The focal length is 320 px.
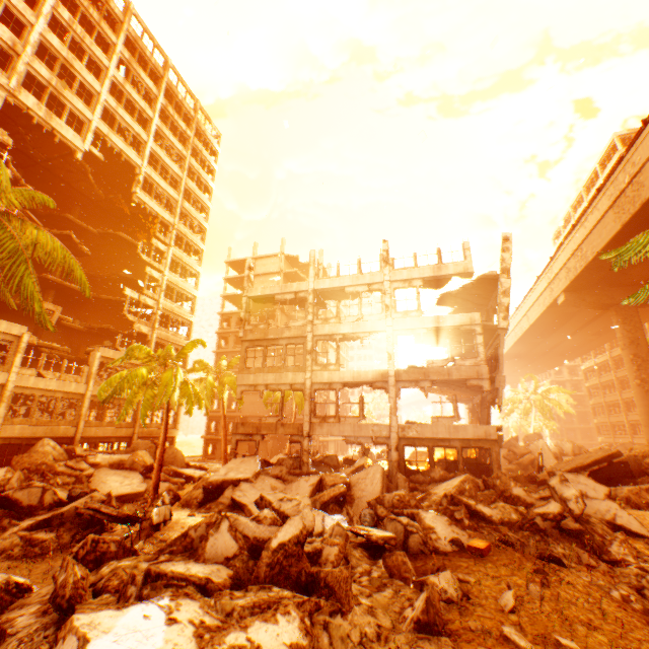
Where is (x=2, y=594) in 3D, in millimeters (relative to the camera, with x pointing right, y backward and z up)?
(-5577, -5621, -4681)

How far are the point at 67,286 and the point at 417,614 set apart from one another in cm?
3440

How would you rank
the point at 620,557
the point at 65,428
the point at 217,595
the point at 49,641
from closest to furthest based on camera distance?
the point at 49,641 → the point at 217,595 → the point at 620,557 → the point at 65,428

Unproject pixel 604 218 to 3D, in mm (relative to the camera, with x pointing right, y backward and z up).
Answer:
(18105, -20953, 6843)

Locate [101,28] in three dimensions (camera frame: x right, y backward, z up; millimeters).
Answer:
(-19056, -27781, 25307)

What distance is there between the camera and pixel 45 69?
23.0 m

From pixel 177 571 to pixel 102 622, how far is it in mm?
1422

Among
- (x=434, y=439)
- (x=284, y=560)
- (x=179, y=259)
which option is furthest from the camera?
(x=179, y=259)

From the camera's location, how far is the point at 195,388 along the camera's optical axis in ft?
60.3

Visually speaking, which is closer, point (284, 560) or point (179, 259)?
point (284, 560)

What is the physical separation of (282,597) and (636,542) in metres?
11.2

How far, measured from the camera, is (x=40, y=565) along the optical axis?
9.96 metres

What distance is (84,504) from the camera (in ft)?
41.5

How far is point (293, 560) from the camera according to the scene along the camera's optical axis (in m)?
6.27

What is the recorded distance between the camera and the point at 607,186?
20141mm

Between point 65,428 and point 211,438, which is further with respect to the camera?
point 211,438

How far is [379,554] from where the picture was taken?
25.1 ft

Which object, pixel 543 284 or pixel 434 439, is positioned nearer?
pixel 434 439

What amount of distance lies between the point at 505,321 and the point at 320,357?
116 ft

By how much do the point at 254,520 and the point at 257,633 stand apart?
10.7ft

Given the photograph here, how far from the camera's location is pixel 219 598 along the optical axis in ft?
17.3

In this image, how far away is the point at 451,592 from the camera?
246 inches

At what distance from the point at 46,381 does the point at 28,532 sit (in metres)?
12.8
